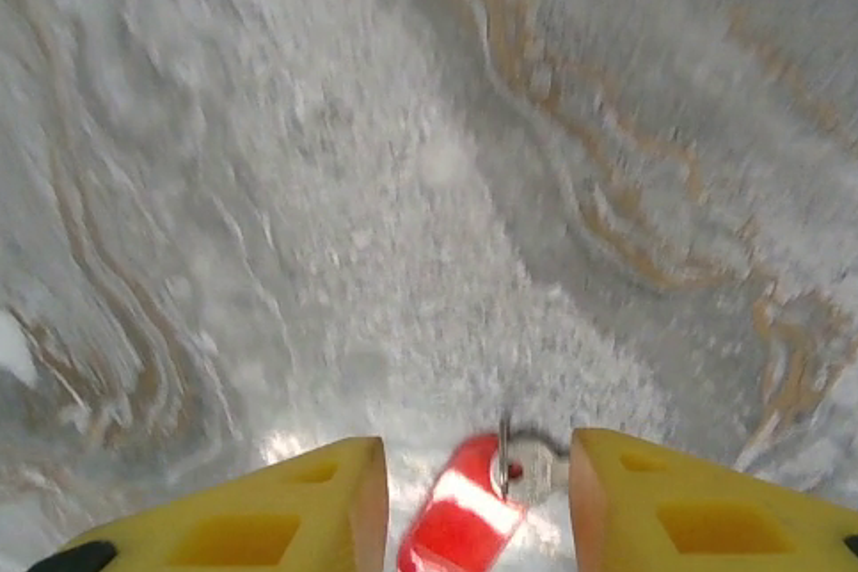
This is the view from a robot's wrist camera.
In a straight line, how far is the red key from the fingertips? Approx. 3.6in
